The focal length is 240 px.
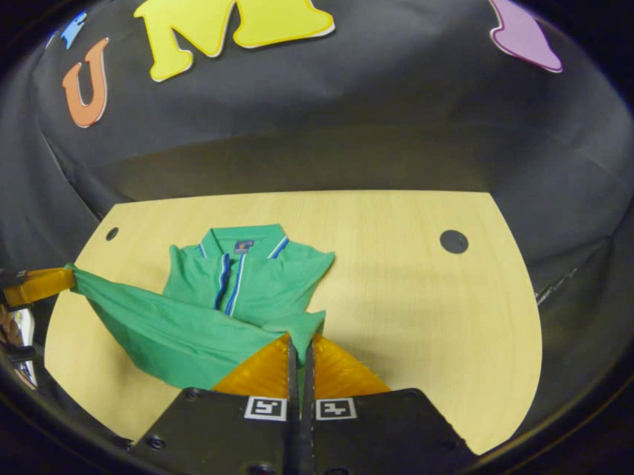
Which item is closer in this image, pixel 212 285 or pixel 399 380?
pixel 399 380

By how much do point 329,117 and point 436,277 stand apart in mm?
316

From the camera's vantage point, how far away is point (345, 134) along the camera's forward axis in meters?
0.34

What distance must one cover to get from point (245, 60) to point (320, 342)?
1.293ft

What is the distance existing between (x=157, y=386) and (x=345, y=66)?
57.7 cm

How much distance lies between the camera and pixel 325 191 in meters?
0.49

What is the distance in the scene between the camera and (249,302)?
13.04 inches

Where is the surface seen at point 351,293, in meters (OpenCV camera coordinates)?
(0.050, 0.090, 0.327)

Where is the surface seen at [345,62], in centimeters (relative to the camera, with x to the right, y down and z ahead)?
(4.2, -26.1, 22.9)

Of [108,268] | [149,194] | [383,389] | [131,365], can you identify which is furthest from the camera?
[149,194]

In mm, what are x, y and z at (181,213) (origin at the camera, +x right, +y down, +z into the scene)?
(-332, -66, 510)

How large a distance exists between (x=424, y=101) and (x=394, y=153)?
0.405 feet

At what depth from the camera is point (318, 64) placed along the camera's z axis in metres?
0.24

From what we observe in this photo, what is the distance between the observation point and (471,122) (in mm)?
268

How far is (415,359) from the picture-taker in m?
0.24

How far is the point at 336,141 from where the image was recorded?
355 millimetres

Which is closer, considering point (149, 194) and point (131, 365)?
point (131, 365)

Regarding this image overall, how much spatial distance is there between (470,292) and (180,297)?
45.8 centimetres

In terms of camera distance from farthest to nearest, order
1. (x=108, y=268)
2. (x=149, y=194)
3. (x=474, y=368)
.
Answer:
(x=149, y=194) > (x=108, y=268) > (x=474, y=368)

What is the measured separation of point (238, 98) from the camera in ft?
0.96

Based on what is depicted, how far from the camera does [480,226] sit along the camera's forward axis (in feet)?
1.24

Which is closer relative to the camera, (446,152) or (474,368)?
(474,368)

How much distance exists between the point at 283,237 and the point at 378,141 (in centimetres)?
24.6
